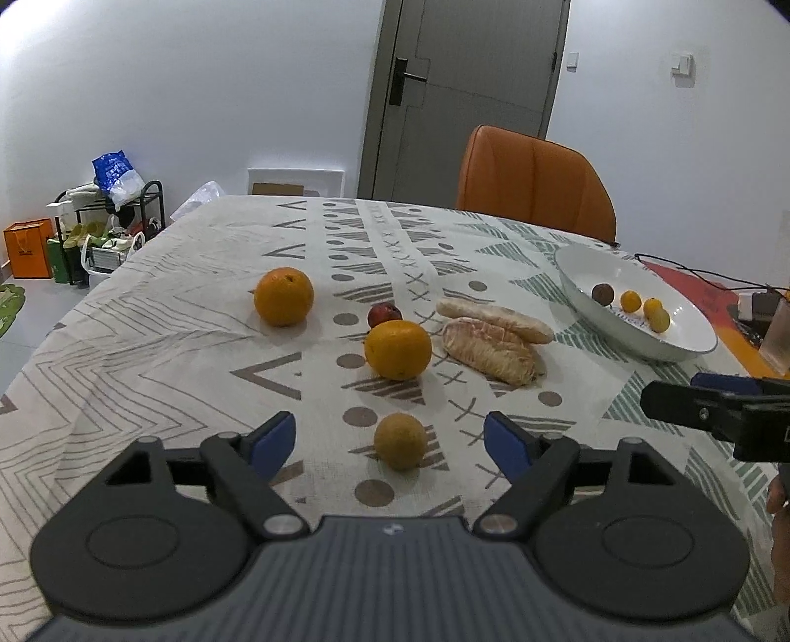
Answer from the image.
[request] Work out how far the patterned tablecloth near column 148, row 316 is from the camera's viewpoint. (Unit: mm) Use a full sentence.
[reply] In camera coordinates, the patterned tablecloth near column 148, row 316 has a depth of 228mm.
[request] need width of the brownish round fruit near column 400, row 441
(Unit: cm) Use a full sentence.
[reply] The brownish round fruit near column 400, row 441 has a width of 2.5cm.
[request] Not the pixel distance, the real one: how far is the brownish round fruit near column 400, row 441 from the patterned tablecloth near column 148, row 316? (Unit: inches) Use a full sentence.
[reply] The brownish round fruit near column 400, row 441 and the patterned tablecloth near column 148, row 316 sit about 8.0in from each other.
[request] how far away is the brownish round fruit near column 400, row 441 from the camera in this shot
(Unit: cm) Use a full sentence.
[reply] Looking through the camera, the brownish round fruit near column 400, row 441 is about 16.1cm away.
